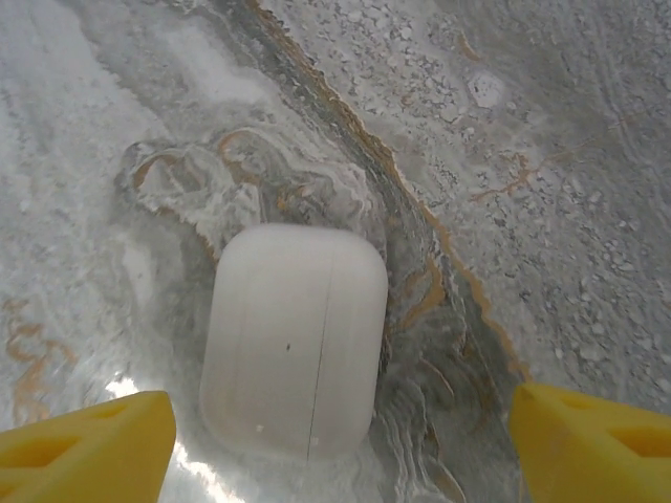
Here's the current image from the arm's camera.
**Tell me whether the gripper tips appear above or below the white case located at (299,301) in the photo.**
Below

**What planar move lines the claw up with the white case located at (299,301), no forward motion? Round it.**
Left 1 cm, up 2 cm

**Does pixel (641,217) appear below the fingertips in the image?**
No

